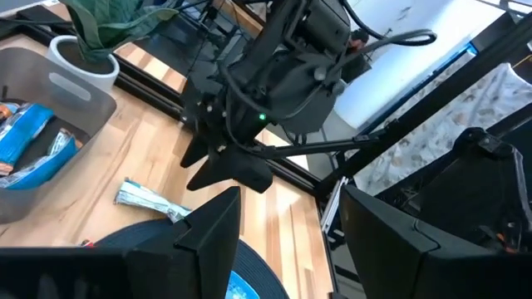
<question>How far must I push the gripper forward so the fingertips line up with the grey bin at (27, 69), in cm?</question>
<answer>28.4 cm</answer>
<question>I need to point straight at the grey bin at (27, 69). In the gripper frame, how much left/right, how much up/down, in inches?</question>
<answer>13.4 in left; 1.5 in up</answer>
